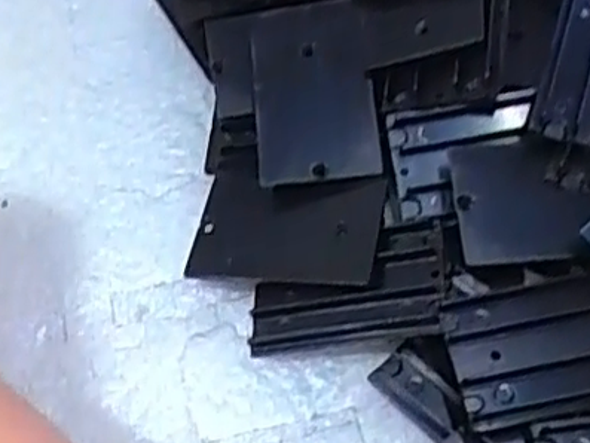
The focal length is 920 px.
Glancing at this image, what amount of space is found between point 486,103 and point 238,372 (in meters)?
0.105

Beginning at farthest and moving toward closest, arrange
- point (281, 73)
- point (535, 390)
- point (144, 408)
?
point (281, 73) → point (144, 408) → point (535, 390)

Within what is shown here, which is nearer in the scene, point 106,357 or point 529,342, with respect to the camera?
point 529,342

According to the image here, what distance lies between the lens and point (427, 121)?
268 mm

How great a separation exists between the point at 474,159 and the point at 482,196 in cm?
1.4

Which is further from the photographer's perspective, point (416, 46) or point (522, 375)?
point (416, 46)

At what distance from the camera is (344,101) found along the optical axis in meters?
0.274

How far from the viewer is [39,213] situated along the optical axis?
289 millimetres

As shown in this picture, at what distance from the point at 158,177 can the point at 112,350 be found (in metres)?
0.060

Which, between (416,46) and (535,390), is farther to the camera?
(416,46)

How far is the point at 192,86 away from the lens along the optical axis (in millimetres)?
314

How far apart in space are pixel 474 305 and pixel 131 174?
11.8 cm

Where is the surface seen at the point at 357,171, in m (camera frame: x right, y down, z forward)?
(0.018, -0.014, 0.267)

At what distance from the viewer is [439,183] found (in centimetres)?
26.3

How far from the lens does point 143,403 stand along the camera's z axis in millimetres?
250

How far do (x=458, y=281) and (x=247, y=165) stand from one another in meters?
0.075

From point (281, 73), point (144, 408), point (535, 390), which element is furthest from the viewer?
point (281, 73)

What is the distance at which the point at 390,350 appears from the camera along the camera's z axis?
24.9 centimetres

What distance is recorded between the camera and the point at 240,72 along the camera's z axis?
0.936 feet

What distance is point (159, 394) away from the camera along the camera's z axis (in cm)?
25.1

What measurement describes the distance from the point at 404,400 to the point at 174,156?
109 millimetres

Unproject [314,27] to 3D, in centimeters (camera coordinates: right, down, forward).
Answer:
(0.6, -6.1, 29.1)

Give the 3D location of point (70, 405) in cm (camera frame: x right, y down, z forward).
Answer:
(-6.2, 5.1, 25.0)
